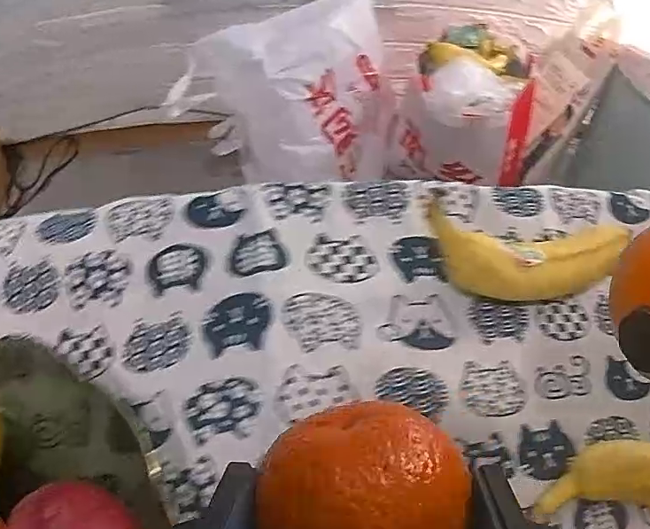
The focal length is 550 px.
From the viewpoint of this photo, pixel (582,128) is 34.1 inches away.
In this photo, of pixel (514,76) and pixel (184,436), the one closer to the camera is pixel (184,436).
From the lens, pixel (479,8) is about 30.9 inches away.
Pixel (437,115) sits 26.7 inches from the camera.
Pixel (327,321) sits 11.6 inches from the camera.
The camera is separated from pixel (22,475) by 10.0 inches.
